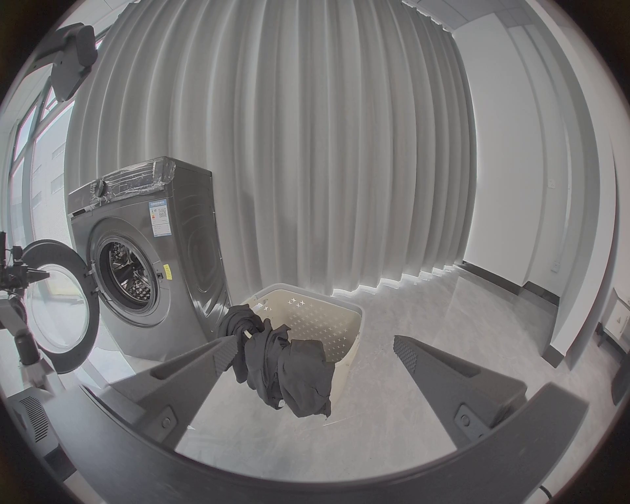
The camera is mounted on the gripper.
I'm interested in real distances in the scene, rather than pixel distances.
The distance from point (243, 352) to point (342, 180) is 97.1 centimetres.
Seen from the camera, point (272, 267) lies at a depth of 103.9 centimetres.
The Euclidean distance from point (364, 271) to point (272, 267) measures 66.1 centimetres.
